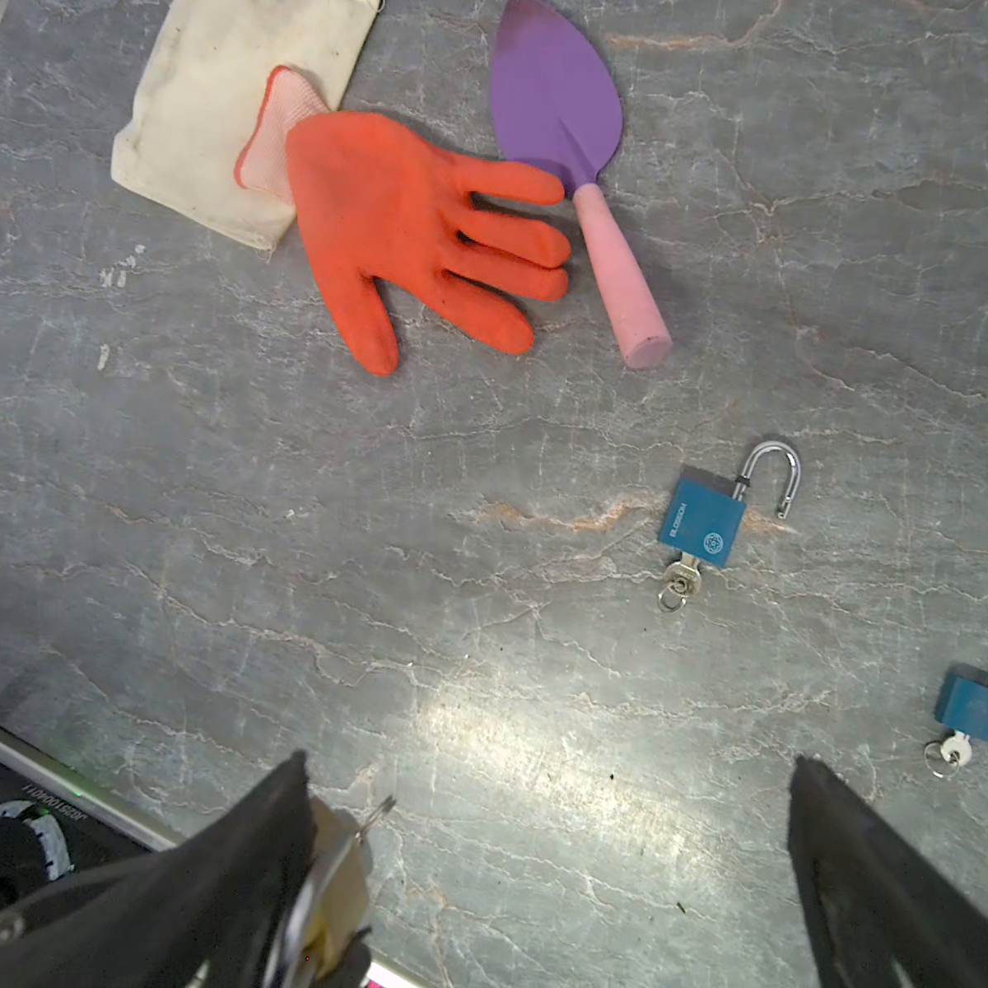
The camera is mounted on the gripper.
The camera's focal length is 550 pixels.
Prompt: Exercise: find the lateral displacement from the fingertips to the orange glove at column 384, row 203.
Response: left by 8.9 cm

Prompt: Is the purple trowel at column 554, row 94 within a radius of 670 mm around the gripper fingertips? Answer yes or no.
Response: yes

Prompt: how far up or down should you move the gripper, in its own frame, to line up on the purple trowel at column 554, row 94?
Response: up by 12.7 cm

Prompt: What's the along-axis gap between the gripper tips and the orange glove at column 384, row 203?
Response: approx. 28.5 cm

